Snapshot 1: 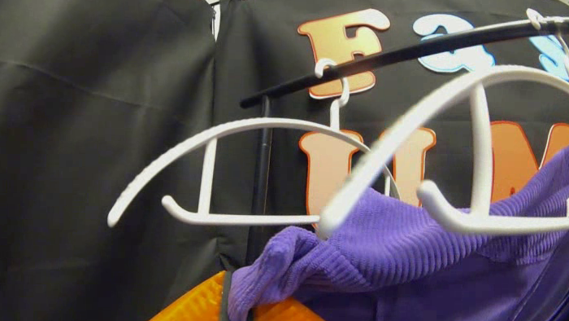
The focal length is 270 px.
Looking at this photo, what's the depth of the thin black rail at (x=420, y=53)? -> 206 mm
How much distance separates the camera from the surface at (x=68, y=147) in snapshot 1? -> 344 mm
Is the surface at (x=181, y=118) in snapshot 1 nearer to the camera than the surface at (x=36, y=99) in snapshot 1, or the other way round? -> the surface at (x=36, y=99) in snapshot 1
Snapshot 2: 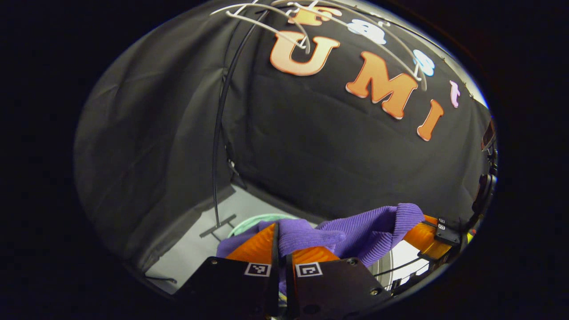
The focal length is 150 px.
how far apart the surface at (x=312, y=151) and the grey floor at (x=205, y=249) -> 882 mm
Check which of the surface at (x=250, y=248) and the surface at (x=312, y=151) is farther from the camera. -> the surface at (x=312, y=151)
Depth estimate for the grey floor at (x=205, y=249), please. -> 555 mm
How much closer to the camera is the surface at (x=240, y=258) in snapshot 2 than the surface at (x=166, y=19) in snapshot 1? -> 544 mm
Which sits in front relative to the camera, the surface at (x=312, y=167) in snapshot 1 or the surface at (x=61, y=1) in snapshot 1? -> the surface at (x=61, y=1) in snapshot 1
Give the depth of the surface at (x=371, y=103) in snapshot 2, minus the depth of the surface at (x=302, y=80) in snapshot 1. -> 242 mm
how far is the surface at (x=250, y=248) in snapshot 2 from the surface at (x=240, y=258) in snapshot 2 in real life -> 16 mm
